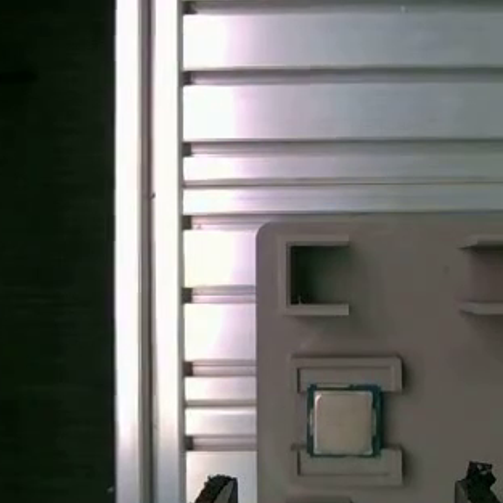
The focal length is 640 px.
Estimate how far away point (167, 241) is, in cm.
35.0
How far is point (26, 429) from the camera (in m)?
1.207
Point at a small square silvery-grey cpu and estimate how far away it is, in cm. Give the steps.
Location: (344, 417)
Endpoints: (309, 421), (380, 421)
Apparent size = 380 - 309 = 71 px
Actual size ≈ 3.6 cm
Depth = focal length * actual size / apparent size = 640 * 3.6 / 71 = 32.5 cm
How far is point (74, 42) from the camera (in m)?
1.229
